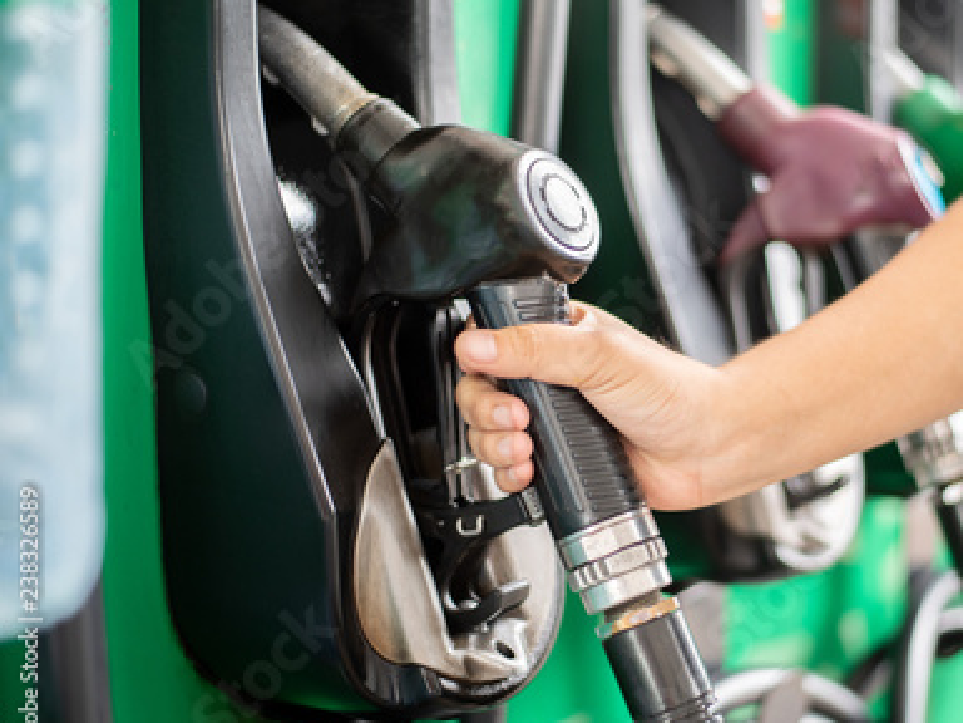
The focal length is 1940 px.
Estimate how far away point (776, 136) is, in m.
1.147
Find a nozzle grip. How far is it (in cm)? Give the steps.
Pixel: (560, 417)
Opposite edges: (507, 282), (600, 520)
Size in the image = √((600 − 507)² + (520 − 282)²) = 256 px
Real size ≈ 11.4 cm
Depth = focal length × real size / size in the image = 1940 × 11.4 / 256 = 86.4 cm
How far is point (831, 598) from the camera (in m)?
1.404
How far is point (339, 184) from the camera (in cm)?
97.4
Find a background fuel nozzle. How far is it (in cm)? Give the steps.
Pixel: (798, 151)
Opposite edges: (650, 48), (921, 227)
Size in the image = √((921 − 650)² + (227 − 48)²) = 325 px
Real size ≈ 19.0 cm
Depth = focal length × real size / size in the image = 1940 × 19.0 / 325 = 113.4 cm
